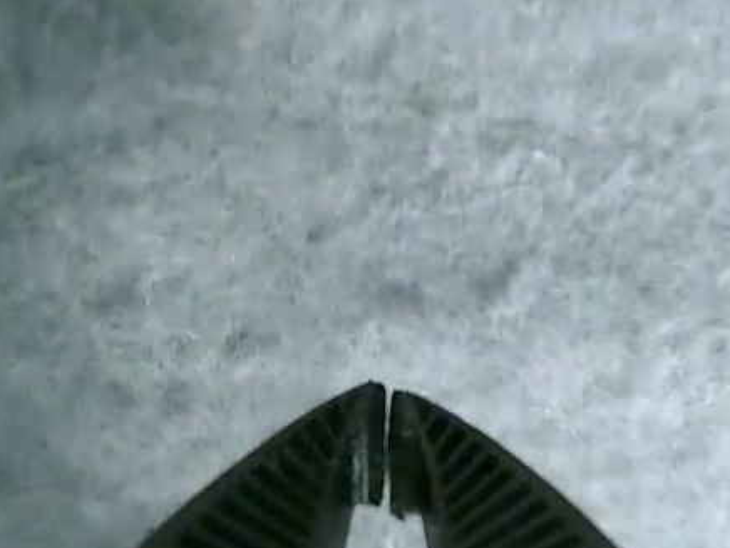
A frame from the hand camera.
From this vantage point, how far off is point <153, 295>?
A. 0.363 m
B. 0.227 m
B
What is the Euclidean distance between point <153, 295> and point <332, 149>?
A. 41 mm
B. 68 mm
B
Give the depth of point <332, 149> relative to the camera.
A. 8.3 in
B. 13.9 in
A
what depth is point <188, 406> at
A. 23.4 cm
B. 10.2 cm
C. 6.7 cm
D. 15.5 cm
A
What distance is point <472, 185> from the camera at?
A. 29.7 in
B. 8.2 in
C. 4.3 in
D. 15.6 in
B
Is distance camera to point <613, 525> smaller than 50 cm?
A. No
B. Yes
B
